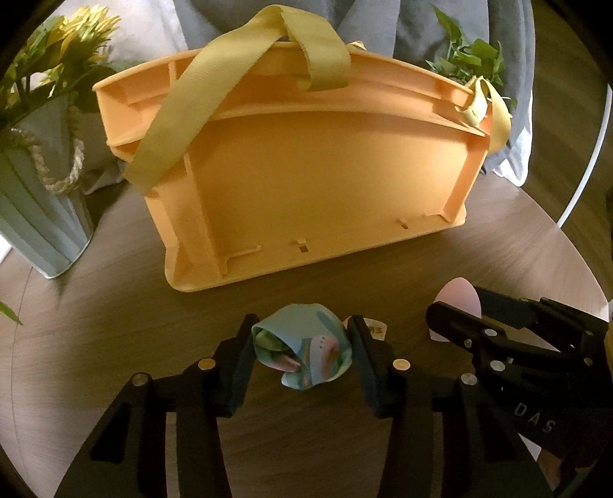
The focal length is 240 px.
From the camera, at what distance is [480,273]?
0.601 ft

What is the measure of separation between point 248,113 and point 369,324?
0.13 metres

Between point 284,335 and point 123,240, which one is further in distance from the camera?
point 123,240

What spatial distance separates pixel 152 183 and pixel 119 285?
0.12 meters

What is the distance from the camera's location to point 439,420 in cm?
10.3

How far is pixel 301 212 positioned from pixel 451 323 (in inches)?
4.40

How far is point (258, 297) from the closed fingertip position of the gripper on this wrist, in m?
0.04

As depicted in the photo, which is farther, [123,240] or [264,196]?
[123,240]

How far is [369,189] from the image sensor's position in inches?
5.88

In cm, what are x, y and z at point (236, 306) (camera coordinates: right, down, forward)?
(-4.5, 3.1, 15.0)

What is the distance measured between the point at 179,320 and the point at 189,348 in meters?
0.02

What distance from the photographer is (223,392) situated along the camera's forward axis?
0.223 ft

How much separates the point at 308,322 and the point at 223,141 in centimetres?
9.2

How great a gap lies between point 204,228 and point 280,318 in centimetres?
6.1

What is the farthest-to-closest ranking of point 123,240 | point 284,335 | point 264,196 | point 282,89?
point 123,240, point 264,196, point 284,335, point 282,89

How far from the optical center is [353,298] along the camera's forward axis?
0.16 metres

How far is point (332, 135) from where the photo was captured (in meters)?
0.11

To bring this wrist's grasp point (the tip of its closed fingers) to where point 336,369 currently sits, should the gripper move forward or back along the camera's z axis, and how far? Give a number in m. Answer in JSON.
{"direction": "back", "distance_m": 0.025}

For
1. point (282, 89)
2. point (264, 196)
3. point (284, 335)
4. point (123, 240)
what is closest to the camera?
point (282, 89)

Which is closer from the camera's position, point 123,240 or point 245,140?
point 245,140

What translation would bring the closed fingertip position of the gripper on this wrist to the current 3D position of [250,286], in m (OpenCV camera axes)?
(-0.037, -0.017, 0.029)

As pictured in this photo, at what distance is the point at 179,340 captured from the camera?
0.13m

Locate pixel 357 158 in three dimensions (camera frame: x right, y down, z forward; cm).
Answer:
(3.1, -5.9, 12.5)

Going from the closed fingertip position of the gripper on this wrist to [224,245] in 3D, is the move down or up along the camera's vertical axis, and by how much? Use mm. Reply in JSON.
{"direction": "up", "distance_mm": 44}

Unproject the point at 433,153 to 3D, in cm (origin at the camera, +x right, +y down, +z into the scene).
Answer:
(9.4, -7.7, 13.9)

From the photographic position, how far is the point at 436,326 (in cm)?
12.0

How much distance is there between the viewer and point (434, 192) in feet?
0.58
